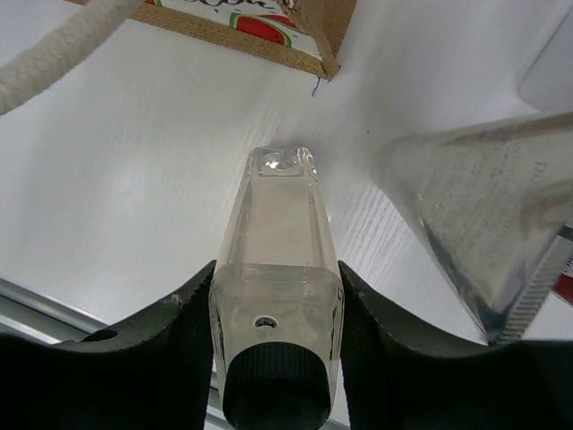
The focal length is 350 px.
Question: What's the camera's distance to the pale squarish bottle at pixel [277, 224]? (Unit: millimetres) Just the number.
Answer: 135

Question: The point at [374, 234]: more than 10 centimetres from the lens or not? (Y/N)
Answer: Y

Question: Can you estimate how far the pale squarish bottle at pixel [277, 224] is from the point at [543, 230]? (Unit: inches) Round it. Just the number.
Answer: 3

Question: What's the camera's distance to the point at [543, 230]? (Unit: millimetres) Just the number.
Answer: 95

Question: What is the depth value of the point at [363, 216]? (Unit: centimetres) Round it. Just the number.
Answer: 29

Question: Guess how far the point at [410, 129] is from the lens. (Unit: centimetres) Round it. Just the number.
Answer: 27

